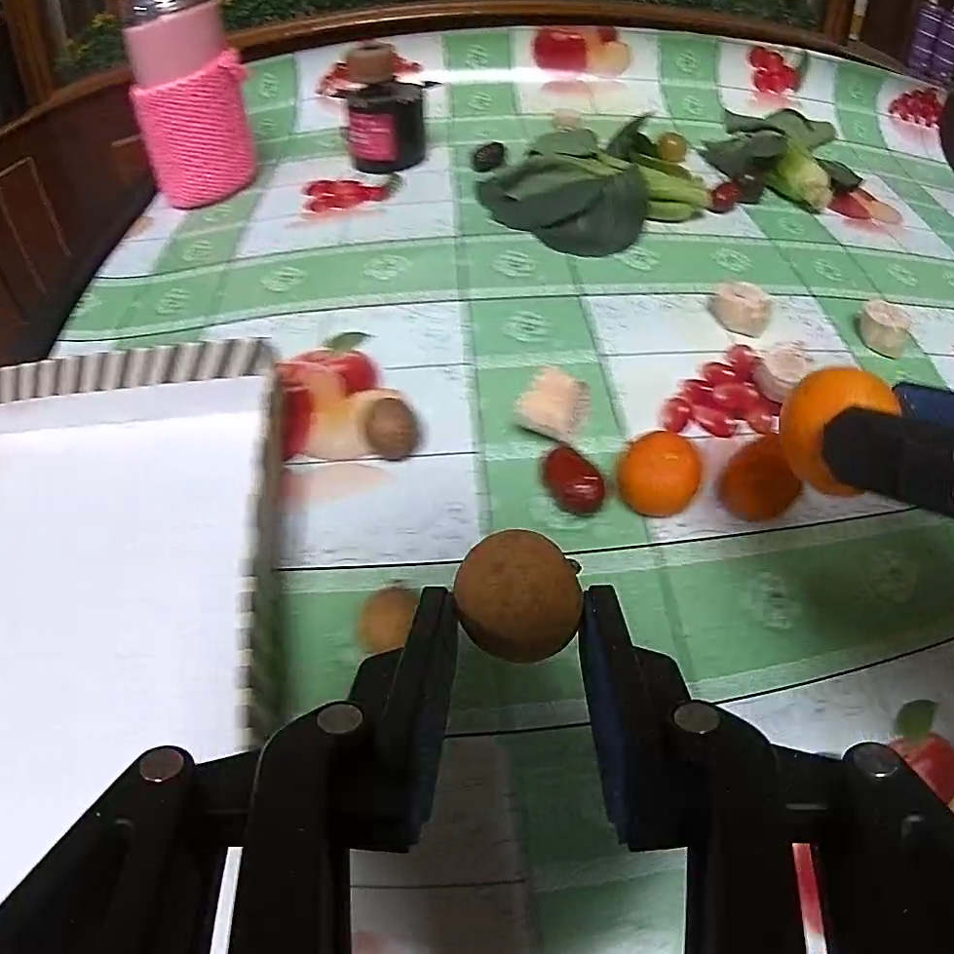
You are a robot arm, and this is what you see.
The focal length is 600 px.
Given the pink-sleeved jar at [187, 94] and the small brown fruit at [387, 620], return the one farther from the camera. The pink-sleeved jar
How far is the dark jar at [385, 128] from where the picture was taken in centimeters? 35.5 centimetres
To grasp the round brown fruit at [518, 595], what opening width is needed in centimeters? 2.6 centimetres
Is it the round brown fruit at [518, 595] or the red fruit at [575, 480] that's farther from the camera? The red fruit
